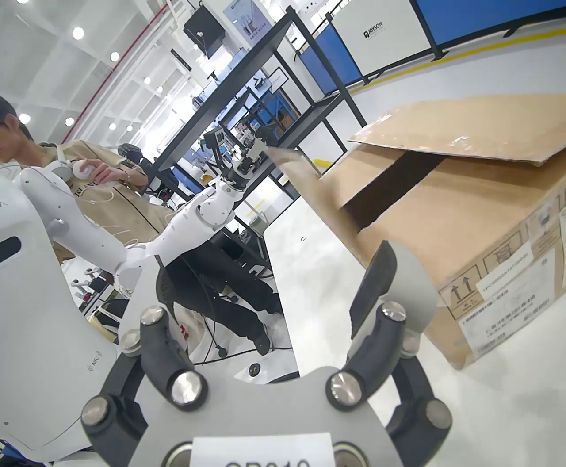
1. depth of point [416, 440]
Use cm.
It's about 6.1 cm away.
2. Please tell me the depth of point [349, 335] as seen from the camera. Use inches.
Point [349, 335] sits about 14.0 in away.
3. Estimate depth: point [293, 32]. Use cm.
About 362.8 cm.
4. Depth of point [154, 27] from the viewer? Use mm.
About 4095 mm from the camera.
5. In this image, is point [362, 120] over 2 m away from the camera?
no
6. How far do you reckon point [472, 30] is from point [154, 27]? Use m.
Roughly 5.561 m in a straight line.
